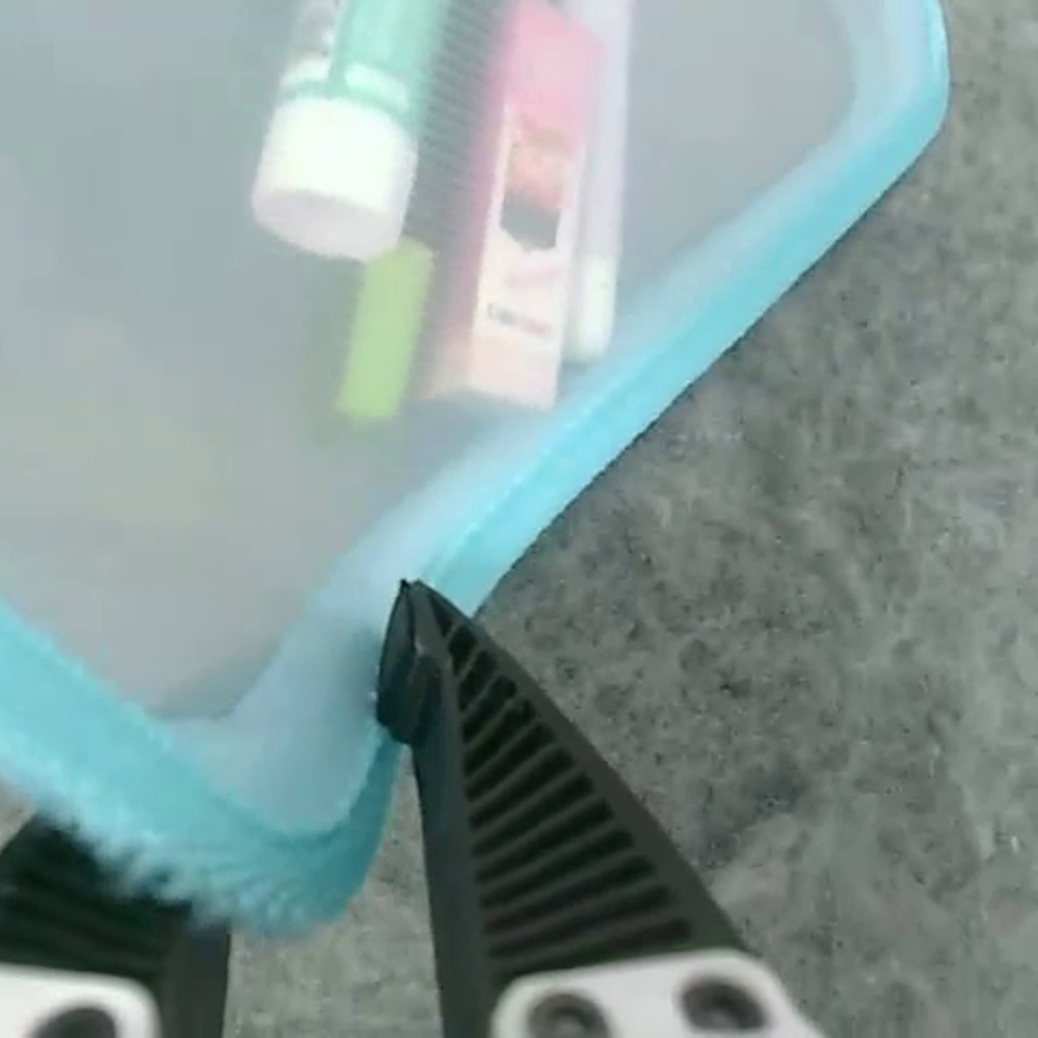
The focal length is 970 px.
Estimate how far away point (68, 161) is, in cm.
13.5
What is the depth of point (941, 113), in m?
0.17
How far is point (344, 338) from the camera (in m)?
0.15
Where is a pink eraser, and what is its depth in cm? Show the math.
Location: (498, 347)
Edge pixels: (469, 194), (578, 212)
Size in the image = sqrt((578 - 469)^2 + (212 - 194)^2) = 110 px
Physical size ≈ 1.8 cm
Depth = focal length * physical size / size in the image = 970 * 1.8 / 110 = 15.9 cm
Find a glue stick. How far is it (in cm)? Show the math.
Location: (340, 156)
Edge pixels: (278, 107), (418, 134)
Size in the image = sqrt((418 - 278)^2 + (134 - 107)^2) = 143 px
Physical size ≈ 2.2 cm
Depth = focal length * physical size / size in the image = 970 * 2.2 / 143 = 14.9 cm
